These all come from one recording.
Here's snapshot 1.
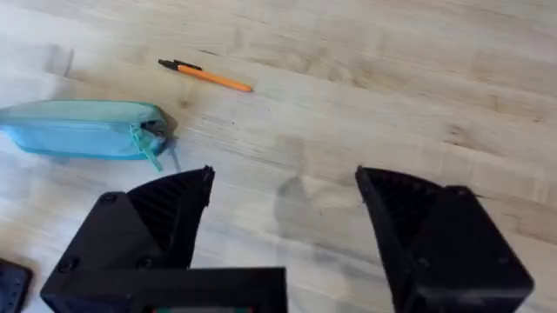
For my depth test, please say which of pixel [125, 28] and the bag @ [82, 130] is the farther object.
Pixel [125, 28].
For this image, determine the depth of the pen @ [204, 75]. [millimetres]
462 mm.
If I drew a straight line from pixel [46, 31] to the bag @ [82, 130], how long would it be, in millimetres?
250 mm.
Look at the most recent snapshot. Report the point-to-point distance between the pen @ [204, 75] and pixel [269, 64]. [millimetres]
96 mm.
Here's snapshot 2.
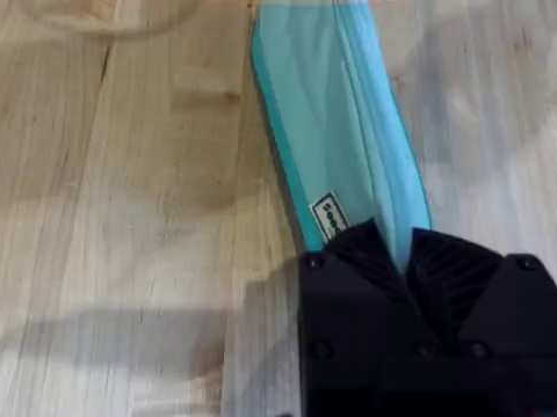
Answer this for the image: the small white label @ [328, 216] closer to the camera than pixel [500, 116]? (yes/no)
Yes.
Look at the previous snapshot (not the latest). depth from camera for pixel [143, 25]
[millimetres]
490 mm.
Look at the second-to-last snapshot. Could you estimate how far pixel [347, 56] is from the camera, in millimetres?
448 mm.
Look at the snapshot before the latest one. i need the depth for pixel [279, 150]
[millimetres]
444 mm.
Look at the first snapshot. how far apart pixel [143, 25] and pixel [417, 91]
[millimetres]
417 mm.
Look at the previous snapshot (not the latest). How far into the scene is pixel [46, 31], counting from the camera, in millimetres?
510 mm.
